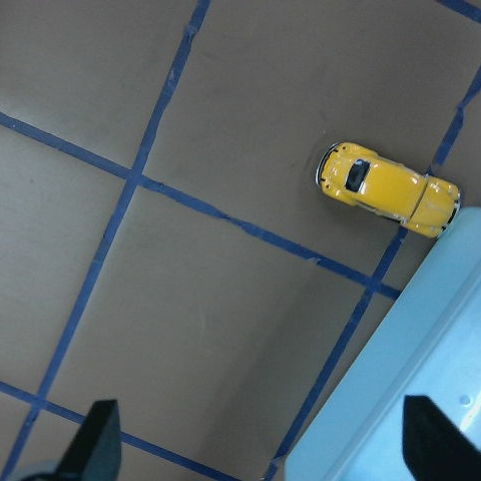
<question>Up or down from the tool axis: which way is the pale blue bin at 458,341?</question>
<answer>down</answer>
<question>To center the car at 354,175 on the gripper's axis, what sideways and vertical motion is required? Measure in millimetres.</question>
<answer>93 mm right; 85 mm up</answer>
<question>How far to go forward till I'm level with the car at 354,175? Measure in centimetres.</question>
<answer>22.6 cm</answer>
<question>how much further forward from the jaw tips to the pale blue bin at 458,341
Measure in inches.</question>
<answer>10.5 in</answer>
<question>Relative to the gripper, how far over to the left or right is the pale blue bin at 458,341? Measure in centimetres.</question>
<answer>20.5 cm right</answer>
